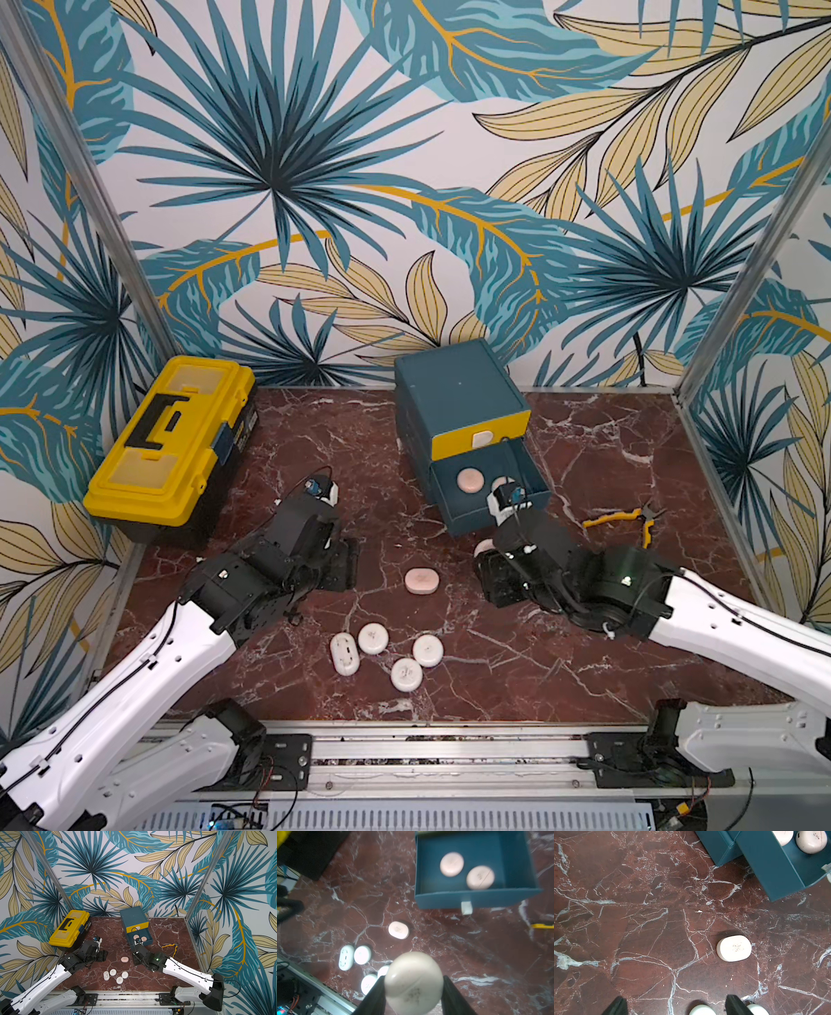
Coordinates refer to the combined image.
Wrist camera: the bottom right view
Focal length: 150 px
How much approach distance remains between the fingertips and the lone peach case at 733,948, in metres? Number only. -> 0.150
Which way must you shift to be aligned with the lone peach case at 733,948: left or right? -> right
